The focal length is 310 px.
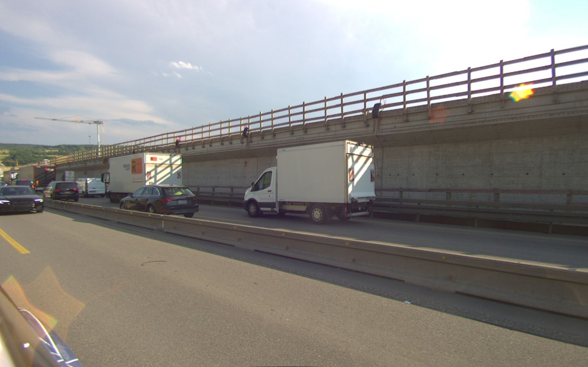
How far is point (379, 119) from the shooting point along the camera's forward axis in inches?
608

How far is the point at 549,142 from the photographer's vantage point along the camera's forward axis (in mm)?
11917

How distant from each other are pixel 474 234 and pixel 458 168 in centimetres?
581

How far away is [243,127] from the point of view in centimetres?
2222

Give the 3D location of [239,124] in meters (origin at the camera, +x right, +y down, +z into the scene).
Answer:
(-3.67, -4.16, 22.46)

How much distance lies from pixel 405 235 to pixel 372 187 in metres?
2.68

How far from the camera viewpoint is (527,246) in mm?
6971

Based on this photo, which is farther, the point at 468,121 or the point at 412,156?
the point at 412,156

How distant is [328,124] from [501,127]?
8237 millimetres

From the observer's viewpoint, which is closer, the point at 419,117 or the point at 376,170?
the point at 376,170

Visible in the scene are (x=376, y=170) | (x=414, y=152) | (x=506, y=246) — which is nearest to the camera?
(x=506, y=246)

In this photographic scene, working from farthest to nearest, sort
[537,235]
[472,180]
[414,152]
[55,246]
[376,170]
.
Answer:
1. [414,152]
2. [472,180]
3. [376,170]
4. [537,235]
5. [55,246]

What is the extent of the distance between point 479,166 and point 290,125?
415 inches

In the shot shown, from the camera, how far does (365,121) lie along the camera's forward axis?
51.9 ft

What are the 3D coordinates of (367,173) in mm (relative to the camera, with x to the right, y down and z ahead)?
(2749, -302, 10680)

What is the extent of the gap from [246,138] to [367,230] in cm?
1446

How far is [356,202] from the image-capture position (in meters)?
10.1

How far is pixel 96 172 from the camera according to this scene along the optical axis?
48502 mm

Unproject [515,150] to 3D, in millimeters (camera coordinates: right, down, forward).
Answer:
(9357, -1306, 12652)

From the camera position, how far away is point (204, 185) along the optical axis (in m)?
27.8

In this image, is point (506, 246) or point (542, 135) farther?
point (542, 135)

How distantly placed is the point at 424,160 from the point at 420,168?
0.44 m

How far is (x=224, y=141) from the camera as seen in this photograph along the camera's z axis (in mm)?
24066
